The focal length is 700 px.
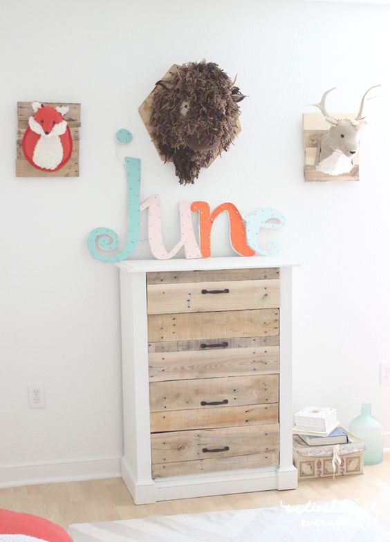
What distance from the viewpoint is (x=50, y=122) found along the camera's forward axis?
3.09m

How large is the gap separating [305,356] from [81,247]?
1.23 meters

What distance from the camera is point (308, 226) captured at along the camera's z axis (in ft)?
11.3

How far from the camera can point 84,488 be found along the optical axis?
3.13 m

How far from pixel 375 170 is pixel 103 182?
1.36 m

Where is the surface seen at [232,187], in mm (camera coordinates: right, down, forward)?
(180, -402, 3350)

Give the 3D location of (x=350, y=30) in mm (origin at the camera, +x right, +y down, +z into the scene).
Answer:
(761, -1178, 3430)

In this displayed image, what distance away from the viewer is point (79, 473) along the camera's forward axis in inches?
128

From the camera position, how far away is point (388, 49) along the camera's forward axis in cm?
348

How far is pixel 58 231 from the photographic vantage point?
318 cm

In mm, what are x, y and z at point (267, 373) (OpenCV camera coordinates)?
(316, 445, 3029)

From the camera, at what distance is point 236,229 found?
334 centimetres

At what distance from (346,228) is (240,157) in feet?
2.13

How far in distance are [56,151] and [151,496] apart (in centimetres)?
155

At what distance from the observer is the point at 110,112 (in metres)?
3.19

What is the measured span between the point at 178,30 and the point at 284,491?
214 cm

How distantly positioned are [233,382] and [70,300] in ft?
2.77

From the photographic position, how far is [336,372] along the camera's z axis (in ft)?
11.6
